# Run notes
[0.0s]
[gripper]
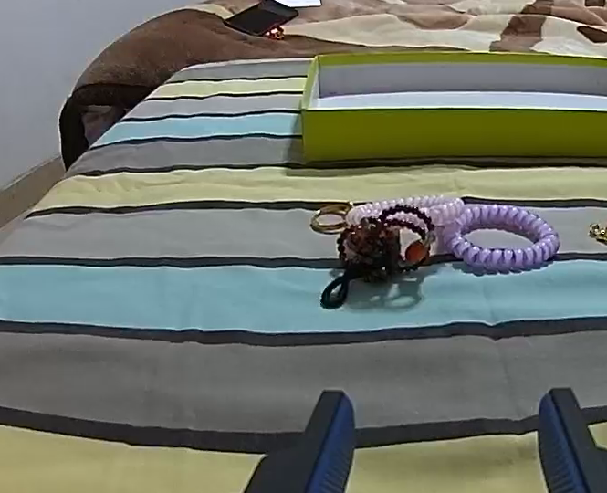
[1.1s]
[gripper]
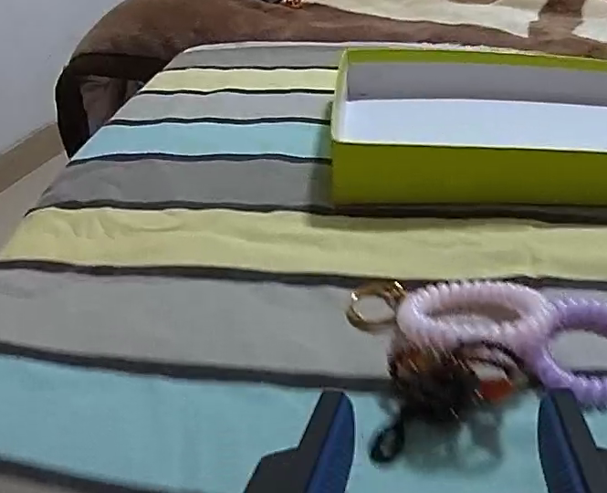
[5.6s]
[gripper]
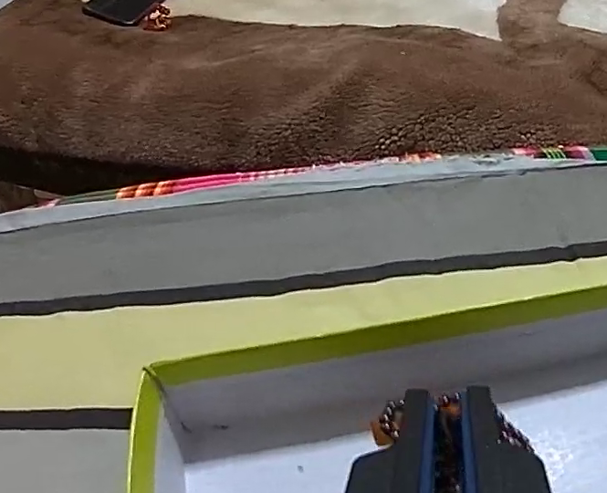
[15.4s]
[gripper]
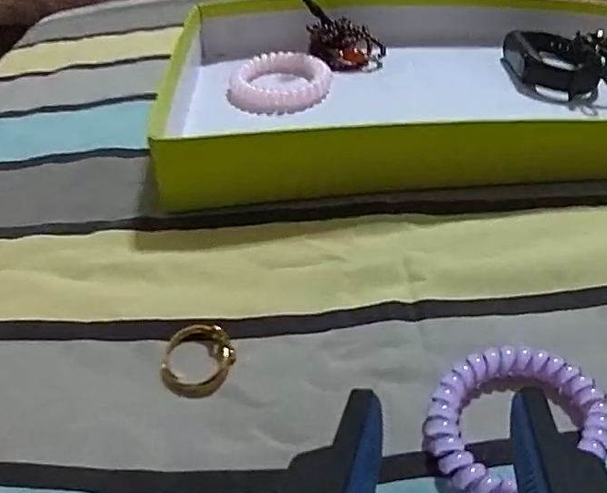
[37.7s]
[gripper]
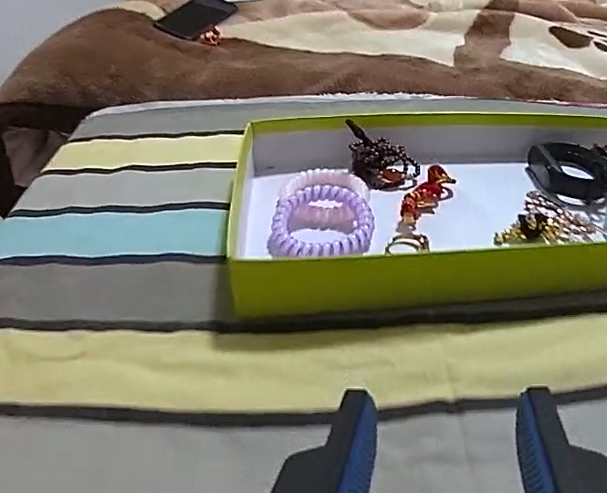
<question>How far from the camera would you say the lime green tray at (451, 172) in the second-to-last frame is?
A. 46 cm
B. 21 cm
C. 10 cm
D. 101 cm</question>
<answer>B</answer>
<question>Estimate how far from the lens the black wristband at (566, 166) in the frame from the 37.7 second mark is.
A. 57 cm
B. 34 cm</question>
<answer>B</answer>
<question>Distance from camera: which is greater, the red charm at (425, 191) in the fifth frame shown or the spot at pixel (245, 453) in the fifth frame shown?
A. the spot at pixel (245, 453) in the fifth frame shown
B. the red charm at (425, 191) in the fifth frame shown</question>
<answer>B</answer>
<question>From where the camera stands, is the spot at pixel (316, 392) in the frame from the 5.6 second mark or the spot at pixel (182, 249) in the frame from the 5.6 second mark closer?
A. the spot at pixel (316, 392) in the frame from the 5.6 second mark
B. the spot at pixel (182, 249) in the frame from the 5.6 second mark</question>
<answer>A</answer>
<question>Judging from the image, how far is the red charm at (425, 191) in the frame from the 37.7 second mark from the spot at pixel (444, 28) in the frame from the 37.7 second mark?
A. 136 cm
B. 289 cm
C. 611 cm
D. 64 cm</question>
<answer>D</answer>
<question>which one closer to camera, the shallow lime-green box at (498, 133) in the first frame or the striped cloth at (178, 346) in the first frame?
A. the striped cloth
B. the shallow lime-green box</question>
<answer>A</answer>
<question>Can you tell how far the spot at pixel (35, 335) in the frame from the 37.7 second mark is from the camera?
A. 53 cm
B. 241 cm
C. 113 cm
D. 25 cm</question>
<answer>D</answer>
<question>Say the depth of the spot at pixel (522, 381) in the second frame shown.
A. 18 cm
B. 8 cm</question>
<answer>A</answer>
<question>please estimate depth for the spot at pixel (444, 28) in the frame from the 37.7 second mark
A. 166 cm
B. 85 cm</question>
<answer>B</answer>
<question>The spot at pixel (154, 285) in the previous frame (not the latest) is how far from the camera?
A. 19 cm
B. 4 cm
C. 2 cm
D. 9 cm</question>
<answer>A</answer>
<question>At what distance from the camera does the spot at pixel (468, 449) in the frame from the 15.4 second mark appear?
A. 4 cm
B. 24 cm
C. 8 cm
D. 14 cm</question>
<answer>D</answer>
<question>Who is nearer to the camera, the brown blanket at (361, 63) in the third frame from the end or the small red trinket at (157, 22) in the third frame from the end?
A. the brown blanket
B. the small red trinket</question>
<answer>A</answer>
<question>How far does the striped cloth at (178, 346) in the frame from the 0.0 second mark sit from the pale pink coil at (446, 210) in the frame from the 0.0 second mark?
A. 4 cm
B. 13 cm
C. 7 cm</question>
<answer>B</answer>
